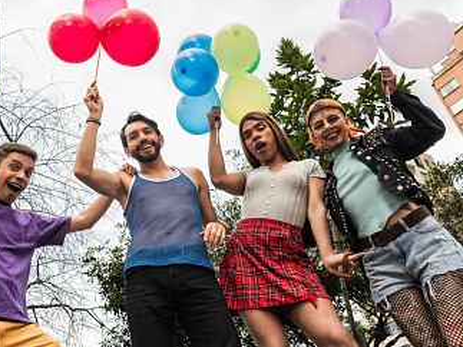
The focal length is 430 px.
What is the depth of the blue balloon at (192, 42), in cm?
368.6
